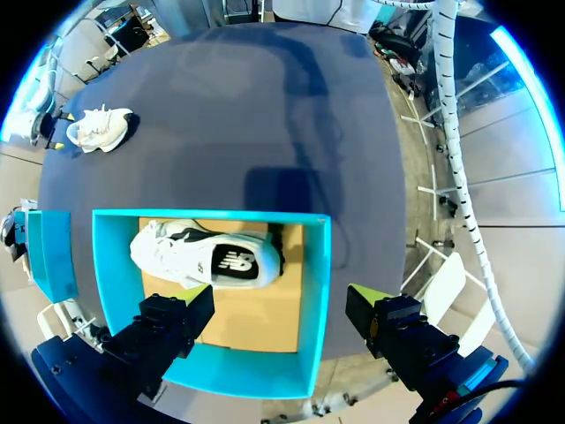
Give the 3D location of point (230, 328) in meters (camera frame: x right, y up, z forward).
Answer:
(-0.104, -0.231, 0.326)

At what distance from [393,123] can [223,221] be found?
17.89 inches

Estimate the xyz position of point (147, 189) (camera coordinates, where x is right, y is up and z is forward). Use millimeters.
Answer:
(-295, 59, 335)

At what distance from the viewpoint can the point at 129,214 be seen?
0.195 m

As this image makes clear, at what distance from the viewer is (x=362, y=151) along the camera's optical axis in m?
0.354

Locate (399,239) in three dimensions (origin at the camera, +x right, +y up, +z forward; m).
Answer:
(0.261, -0.052, 0.352)

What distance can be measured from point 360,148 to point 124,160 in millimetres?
566

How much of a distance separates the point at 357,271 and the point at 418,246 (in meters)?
1.237

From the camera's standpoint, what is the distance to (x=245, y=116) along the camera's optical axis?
34.7 cm

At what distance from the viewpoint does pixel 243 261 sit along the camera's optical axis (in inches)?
11.44

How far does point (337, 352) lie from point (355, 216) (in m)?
0.318

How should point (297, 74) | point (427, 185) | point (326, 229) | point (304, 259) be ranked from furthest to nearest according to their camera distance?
1. point (427, 185)
2. point (297, 74)
3. point (304, 259)
4. point (326, 229)

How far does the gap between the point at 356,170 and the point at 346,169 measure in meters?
0.022

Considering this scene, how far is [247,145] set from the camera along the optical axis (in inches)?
13.60

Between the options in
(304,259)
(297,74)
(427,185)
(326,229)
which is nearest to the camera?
(326,229)

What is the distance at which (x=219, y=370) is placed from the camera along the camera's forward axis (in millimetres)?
246

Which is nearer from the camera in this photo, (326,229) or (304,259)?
(326,229)

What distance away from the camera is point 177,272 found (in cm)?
23.9

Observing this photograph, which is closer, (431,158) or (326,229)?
(326,229)

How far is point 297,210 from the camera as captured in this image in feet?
1.131

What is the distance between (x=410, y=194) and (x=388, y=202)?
3.668 ft

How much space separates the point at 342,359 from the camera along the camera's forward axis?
3.647ft

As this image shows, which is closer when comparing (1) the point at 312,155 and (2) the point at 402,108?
(1) the point at 312,155
